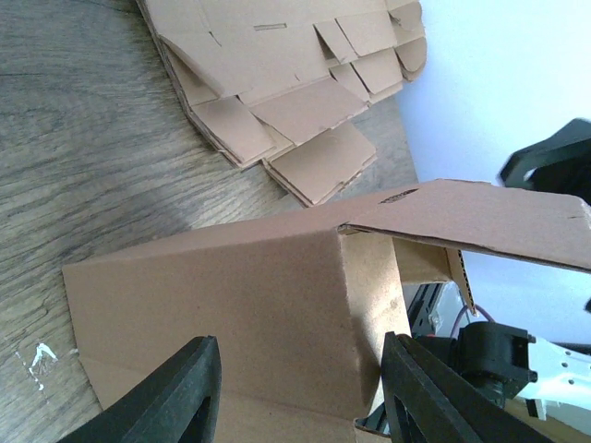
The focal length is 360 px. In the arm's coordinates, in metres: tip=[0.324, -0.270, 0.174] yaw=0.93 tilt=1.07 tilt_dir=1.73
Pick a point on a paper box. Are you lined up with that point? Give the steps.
Paper box: pixel (296, 291)
Spot straight below the gripper: (301, 356)
Error right in the image ≈ -0.003 m
Error up in the image ≈ 0.018 m
Image right, in the arm's axes = (cos(yaw), sin(yaw)) = (cos(0.93), sin(0.93)) = (0.598, 0.802)
Image up, in the arm's axes = (-sin(yaw), cos(yaw)) = (-0.802, 0.598)
Move = error right × image right + error up × image up = -0.003 × (0.598, 0.802) + 0.018 × (-0.802, 0.598) = (-0.016, 0.008) m
New position = tip + move = (0.324, -0.270) + (-0.016, 0.008) = (0.308, -0.262) m
Distance to move = √((-0.016)² + 0.008²) = 0.018 m
Lined up (within 0.02 m)? 0.018 < 0.02, so yes
